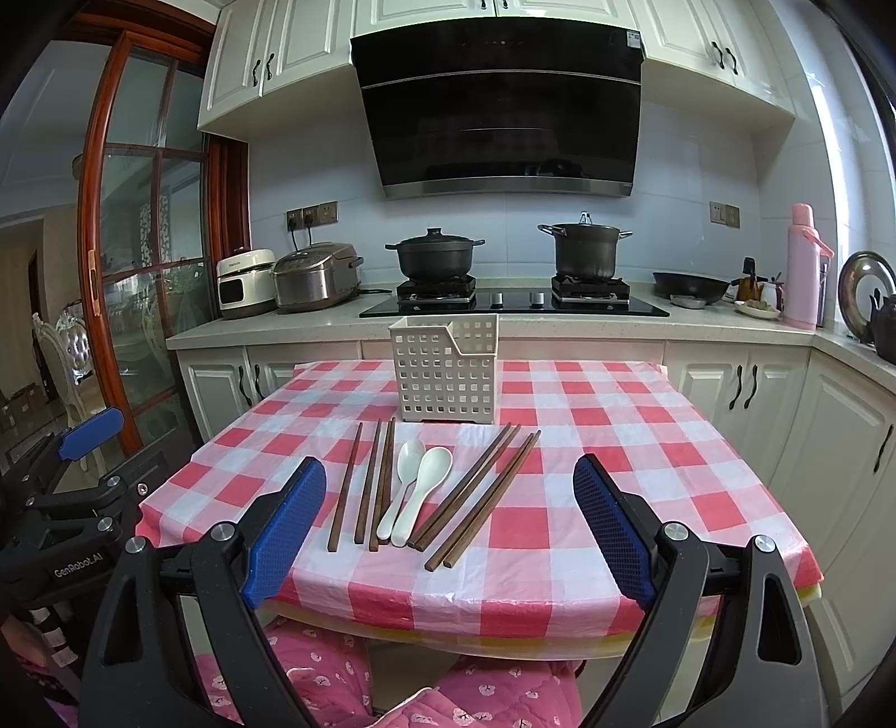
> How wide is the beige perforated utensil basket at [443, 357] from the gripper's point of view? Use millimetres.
141 mm
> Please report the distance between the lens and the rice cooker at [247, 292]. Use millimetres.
1060 mm
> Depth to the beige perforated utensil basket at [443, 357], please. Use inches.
18.7 in
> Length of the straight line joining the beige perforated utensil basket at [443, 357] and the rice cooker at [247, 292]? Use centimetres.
96.1 cm
